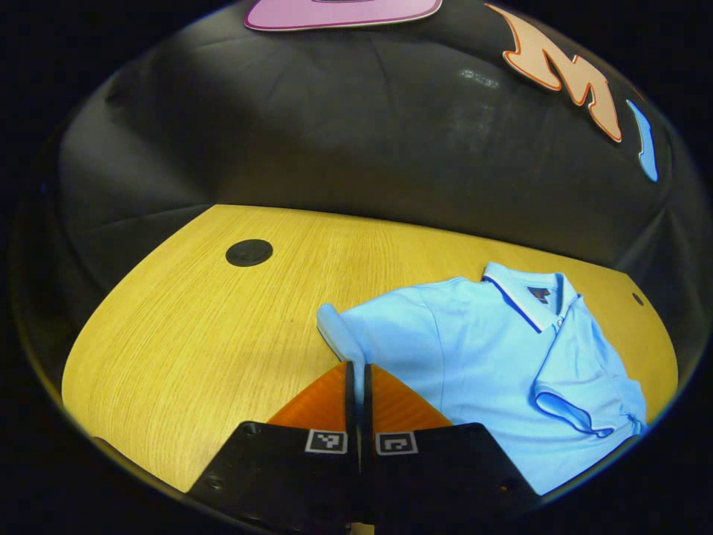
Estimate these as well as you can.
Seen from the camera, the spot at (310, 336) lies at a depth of 16.6 cm.
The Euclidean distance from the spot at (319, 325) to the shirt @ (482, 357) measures 13.8 cm.
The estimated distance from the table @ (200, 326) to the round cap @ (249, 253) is 11.2 cm.
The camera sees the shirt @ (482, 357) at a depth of 16.7 cm.
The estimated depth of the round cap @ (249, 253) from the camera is 24.1 cm.
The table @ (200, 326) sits 15.3 cm from the camera.
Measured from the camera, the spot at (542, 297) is 23.8 cm away.
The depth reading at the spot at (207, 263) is 21.9 cm.
